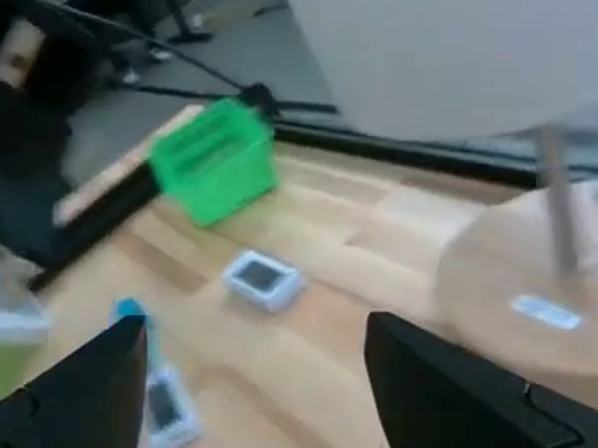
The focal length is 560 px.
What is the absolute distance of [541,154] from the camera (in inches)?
10.64

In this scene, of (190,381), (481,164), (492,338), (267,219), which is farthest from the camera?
(267,219)

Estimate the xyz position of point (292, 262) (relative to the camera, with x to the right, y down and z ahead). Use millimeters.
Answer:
(-7, 32, 461)

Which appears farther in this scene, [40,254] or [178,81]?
[178,81]

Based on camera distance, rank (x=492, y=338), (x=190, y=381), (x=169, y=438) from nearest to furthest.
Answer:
(x=492, y=338)
(x=169, y=438)
(x=190, y=381)

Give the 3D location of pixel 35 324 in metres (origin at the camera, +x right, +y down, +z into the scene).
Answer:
(-0.078, 0.030, 0.156)

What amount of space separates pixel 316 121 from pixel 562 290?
0.363 metres

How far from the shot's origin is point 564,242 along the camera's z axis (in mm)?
300

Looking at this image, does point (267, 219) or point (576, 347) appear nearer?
point (576, 347)

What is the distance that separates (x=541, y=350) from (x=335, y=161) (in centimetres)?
31.3

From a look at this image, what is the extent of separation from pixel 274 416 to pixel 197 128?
387 millimetres

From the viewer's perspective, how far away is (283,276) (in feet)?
1.399

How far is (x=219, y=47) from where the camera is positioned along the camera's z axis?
13.350 ft

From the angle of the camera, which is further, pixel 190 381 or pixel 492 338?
pixel 190 381

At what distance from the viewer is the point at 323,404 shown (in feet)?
1.121

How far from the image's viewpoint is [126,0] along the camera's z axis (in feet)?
14.246

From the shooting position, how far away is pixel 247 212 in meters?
0.548

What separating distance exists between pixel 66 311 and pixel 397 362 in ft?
1.695

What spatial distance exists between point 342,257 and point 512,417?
0.376m

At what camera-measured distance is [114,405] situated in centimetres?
7.7

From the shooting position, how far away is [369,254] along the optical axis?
435mm

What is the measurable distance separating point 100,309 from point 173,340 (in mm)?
119

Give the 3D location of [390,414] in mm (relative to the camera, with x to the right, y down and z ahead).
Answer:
(15, 32, 96)
